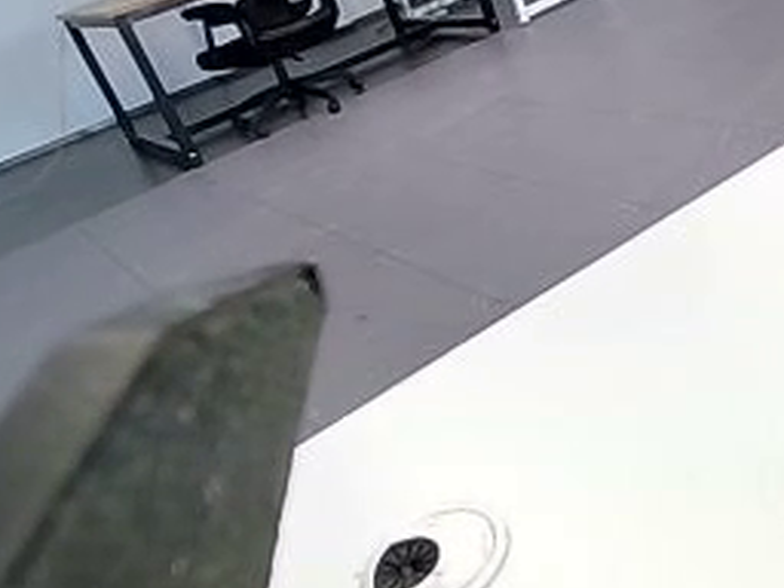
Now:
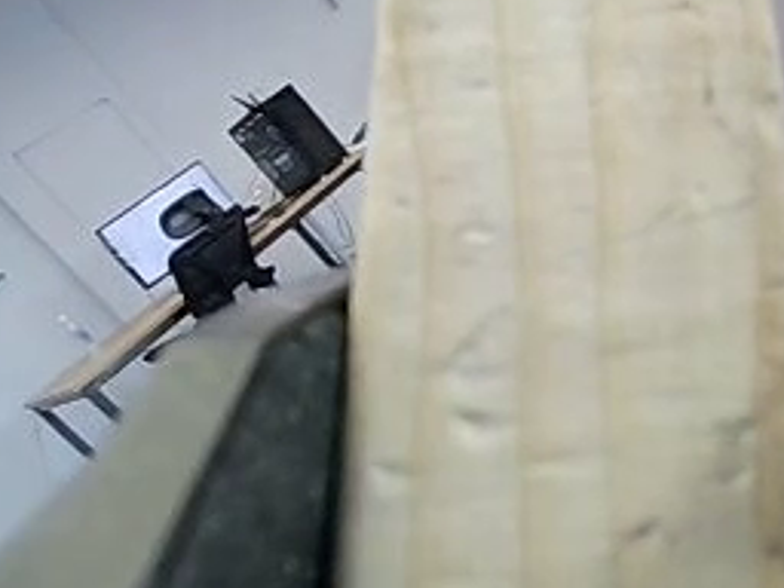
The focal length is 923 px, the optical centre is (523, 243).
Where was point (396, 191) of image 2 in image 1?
moved
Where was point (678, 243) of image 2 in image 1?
moved
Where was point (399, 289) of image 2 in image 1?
moved
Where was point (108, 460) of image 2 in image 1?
on the gripper
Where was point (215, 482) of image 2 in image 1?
on the gripper
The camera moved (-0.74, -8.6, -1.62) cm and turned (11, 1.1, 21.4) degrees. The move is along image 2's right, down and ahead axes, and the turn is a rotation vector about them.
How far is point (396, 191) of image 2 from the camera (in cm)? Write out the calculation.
Match in image 1: it moved, so can't triangulate
Depth by eye ≈ 8.4 cm
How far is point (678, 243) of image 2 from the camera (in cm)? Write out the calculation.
Match in image 1: it moved, so can't triangulate
Depth by eye ≈ 8.1 cm
